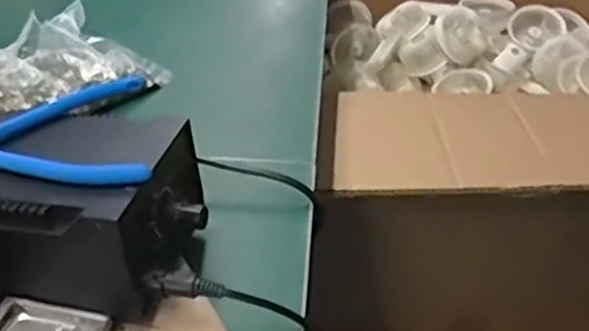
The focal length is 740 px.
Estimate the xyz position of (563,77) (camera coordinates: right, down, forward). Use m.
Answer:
(0.427, -0.140, 1.177)

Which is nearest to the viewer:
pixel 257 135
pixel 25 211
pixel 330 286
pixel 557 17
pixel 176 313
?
pixel 25 211

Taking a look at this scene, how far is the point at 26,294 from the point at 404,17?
36.35 inches

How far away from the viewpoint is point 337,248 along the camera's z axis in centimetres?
99.5

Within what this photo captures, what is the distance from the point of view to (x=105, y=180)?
41.3cm

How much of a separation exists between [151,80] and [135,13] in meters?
0.54

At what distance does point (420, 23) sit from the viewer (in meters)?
1.24

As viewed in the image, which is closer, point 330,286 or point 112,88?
point 112,88

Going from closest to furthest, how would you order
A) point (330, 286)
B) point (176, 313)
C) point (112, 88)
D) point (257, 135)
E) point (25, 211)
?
point (25, 211), point (176, 313), point (112, 88), point (330, 286), point (257, 135)

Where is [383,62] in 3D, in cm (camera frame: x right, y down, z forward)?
(14.6, -16.9, 121.4)

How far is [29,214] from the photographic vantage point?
1.342ft

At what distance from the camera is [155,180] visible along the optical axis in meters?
0.45

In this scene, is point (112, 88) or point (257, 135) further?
point (257, 135)

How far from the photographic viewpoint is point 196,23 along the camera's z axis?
3.845 feet

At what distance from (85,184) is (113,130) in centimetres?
7.9

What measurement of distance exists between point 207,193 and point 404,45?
0.78 metres

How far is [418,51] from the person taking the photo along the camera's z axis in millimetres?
1248

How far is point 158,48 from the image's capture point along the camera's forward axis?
121.5 centimetres

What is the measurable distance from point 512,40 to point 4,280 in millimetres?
1030

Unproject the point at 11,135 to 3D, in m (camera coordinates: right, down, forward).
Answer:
(-0.183, -0.019, 0.473)

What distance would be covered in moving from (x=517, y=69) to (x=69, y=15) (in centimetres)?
79.8

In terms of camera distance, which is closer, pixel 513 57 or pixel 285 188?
pixel 285 188

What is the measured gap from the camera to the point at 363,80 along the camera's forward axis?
3.887 feet
